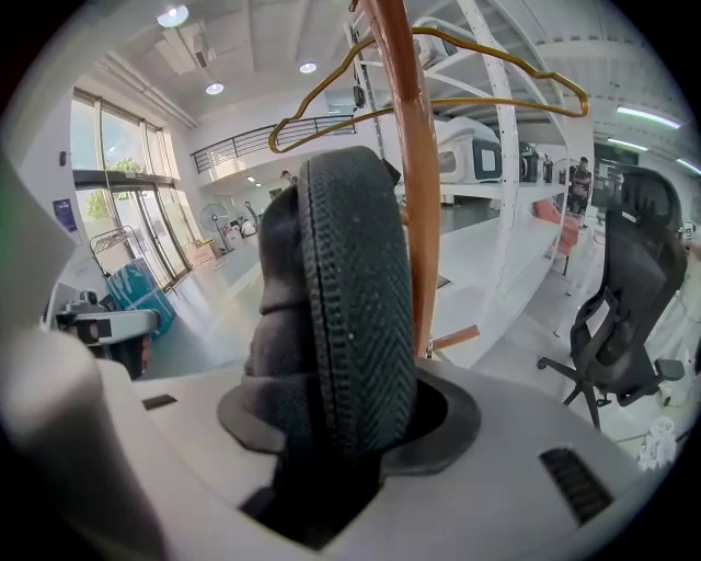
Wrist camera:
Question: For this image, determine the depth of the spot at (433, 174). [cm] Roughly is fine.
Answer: 12

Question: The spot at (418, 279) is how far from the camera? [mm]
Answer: 166

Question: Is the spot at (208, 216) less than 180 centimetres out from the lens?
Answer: No.

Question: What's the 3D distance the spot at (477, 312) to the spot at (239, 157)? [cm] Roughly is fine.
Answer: 716

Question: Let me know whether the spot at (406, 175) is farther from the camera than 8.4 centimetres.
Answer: Yes.

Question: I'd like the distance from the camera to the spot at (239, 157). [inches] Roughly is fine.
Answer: 172

